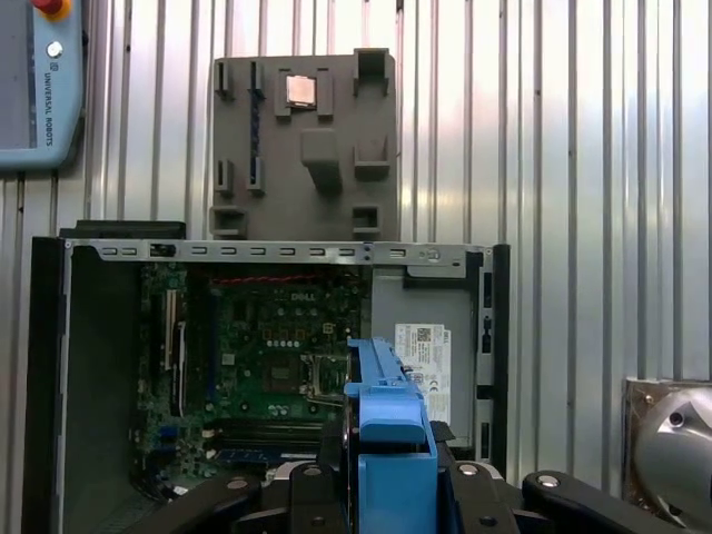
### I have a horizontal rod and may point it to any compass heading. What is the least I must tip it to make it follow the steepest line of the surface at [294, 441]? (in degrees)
13 deg

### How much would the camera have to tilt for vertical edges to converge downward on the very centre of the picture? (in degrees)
3 deg

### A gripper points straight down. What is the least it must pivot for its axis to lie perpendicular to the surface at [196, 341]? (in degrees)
89 deg

